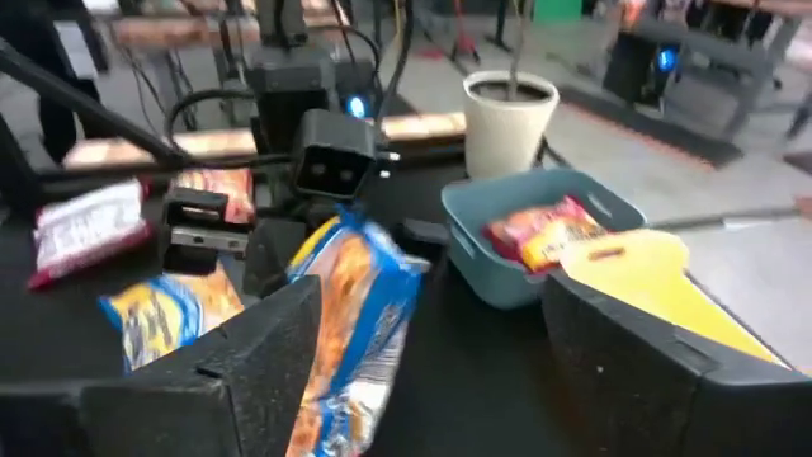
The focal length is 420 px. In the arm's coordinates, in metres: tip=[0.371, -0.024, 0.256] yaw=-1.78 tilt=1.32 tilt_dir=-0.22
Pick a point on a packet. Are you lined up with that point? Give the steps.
Packet: at (355, 316)
Going straight down, the gripper lands: below the picture
Offset right in the picture ~ -0.029 m
Offset up in the picture ~ 0.034 m
Picture right, in the arm's axes = (cos(yaw), sin(yaw)) = (cos(-1.78), sin(-1.78)) = (-0.208, -0.978)
Picture up, in the arm's axes = (-sin(yaw), cos(yaw)) = (0.978, -0.208)
Move = offset right * picture right + offset up * picture up = -0.029 * (-0.208, -0.978) + 0.034 * (0.978, -0.208) = (0.039, 0.021) m
Goal = tip + move = (0.371, -0.024) + (0.039, 0.021) = (0.410, -0.003) m
Distance to move = sqrt(0.039**2 + 0.021**2) = 0.044 m
Lined up (within 0.02 m)? 0.044 >= 0.02, so no
